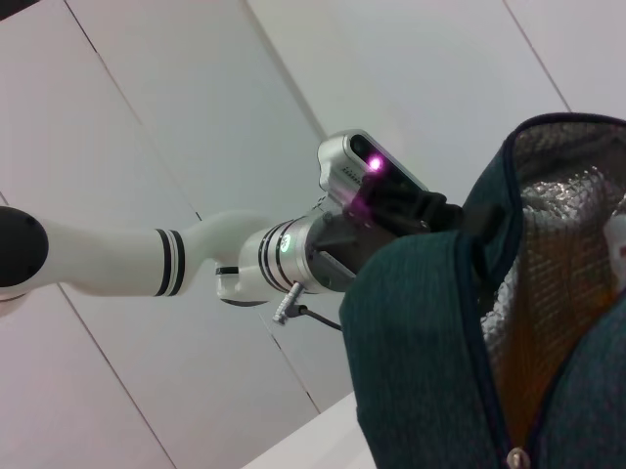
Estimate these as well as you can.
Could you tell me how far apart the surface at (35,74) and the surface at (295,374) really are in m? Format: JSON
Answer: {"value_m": 1.00}
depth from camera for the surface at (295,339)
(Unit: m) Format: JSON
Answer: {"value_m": 1.55}
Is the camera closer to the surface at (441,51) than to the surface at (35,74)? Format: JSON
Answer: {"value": true}
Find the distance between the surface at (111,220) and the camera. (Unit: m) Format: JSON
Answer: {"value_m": 1.51}
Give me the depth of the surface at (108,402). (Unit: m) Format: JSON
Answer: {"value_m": 1.50}
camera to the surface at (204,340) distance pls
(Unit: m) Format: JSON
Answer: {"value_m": 1.53}
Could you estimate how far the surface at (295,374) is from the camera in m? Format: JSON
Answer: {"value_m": 1.54}
